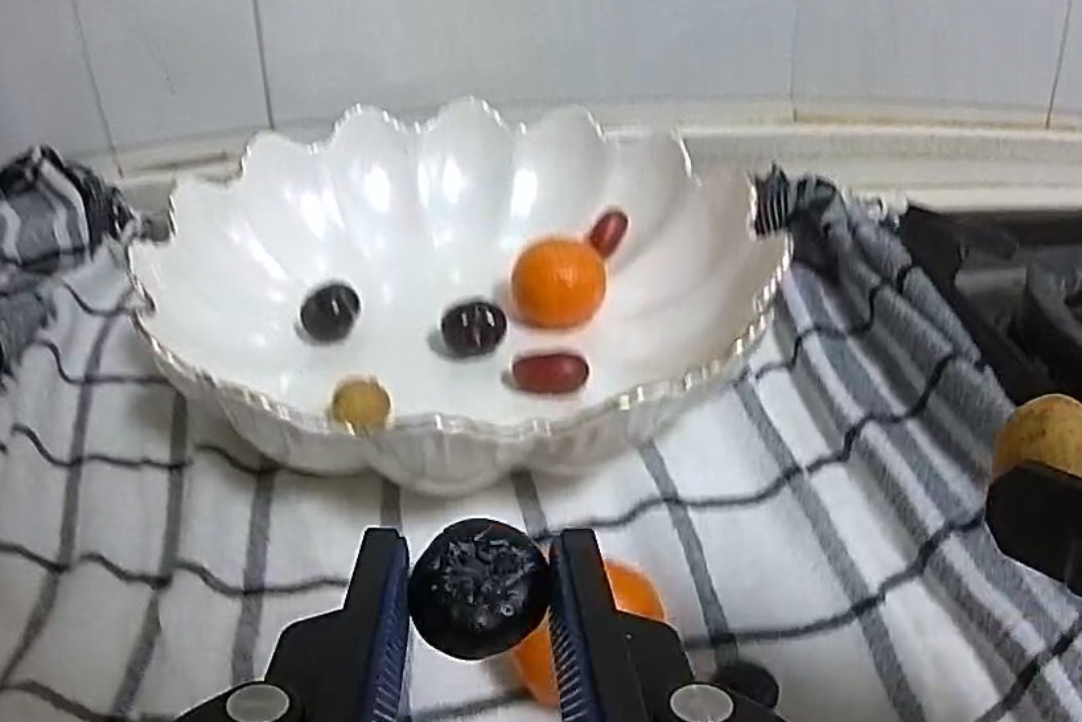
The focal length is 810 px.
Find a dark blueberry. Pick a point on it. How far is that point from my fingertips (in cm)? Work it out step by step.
Where the fingertips would meet: pixel (475, 556), depth: about 13.1 cm
Dark blueberry: pixel (482, 582), depth: about 11.7 cm
Forward = object depth - fingertip depth = 11.7 - 13.1 = -1.4 cm
Right of the fingertips: about 0.1 cm
Down from the fingertips: about 0.0 cm
Straight-line distance = sqrt(forward^2 + right^2 + down^2) = sqrt((-1.4)^2 + 0.1^2 + 0.0^2) = 1.4 cm
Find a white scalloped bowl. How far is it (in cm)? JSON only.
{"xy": [423, 218], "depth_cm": 44.4}
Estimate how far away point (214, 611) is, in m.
0.257
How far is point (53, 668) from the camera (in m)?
0.234
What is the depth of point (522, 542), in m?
0.122
